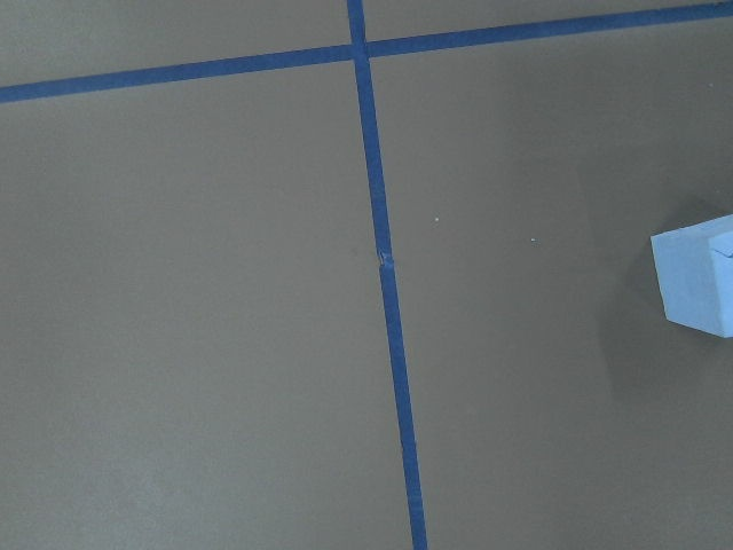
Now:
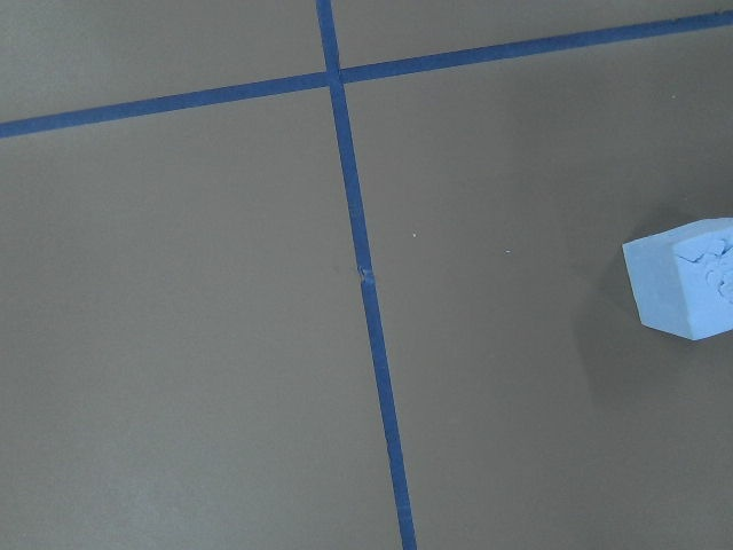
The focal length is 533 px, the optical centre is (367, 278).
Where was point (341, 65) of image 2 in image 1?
[367, 38]
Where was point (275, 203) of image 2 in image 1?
[293, 181]
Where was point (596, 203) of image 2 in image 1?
[625, 192]
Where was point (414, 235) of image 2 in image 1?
[436, 219]
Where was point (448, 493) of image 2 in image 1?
[460, 485]
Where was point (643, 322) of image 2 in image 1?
[668, 317]
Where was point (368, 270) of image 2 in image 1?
[387, 254]
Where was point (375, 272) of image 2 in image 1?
[394, 256]
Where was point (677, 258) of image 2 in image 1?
[713, 252]
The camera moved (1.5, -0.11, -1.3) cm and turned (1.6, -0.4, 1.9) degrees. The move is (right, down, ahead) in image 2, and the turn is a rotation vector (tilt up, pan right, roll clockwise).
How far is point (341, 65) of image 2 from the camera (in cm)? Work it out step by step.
Match in image 1: (367, 38)
Lens distortion: small
Without the rotation = (367, 38) rotated by (-1.6, 0.4, -1.9) degrees = (363, 56)
Disparity in x = 363 - 341 = 22 px
Pixels from centre = 363 - 367 = -4 px
Depth = (focal length * move right - pixels from centre * move ahead) / disparity = (533 * 1.5 - (-4) * (-1.3)) / 22 = (799.5 - 5.2) / 22 = 794.3 / 22 = 36.1 cm
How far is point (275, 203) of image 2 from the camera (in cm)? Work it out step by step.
Match in image 1: (293, 181)
Lens distortion: small
Without the rotation = (293, 181) rotated by (-1.6, 0.4, -1.9) degrees = (294, 199)
Disparity in x = 294 - 275 = 19 px
Pixels from centre = 294 - 367 = -73 px
Depth = (focal length * move right - pixels from centre * move ahead) / disparity = (533 * 1.5 - (-73) * (-1.3)) / 19 = (799.5 - 94.9) / 19 = 704.6 / 19 = 37.1 cm
